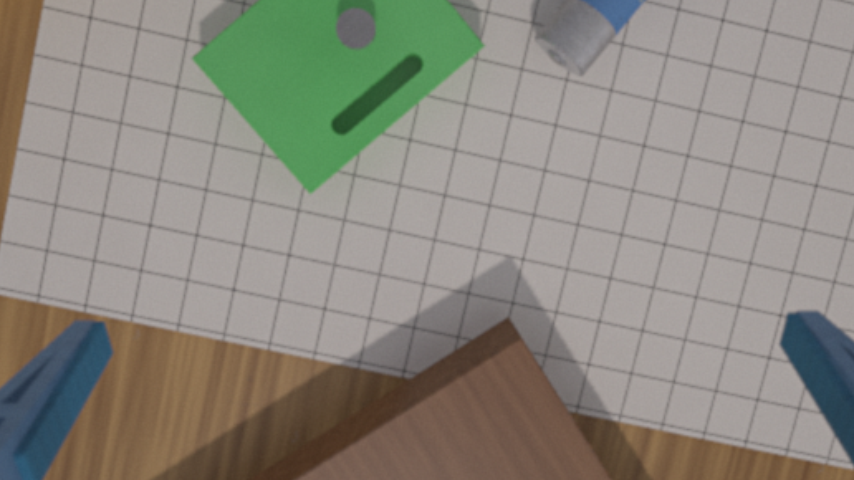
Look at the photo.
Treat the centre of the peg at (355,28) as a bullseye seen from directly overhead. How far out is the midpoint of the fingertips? About 5.9 centimeters.
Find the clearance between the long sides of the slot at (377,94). About 0.6 centimeters.
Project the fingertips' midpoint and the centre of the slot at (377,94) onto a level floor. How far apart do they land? About 4.0 centimeters.
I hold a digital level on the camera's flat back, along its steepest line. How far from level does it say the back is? About 10°.
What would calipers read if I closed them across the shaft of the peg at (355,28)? About 1.1 centimeters.
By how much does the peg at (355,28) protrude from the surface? About 0.6 centimeters.
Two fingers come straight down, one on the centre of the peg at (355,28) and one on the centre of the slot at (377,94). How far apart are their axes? About 1.9 centimeters.
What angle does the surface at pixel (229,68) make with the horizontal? About 0°.
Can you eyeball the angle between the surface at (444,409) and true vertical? About 90°.
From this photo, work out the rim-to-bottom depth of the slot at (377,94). About 1.0 centimeters.
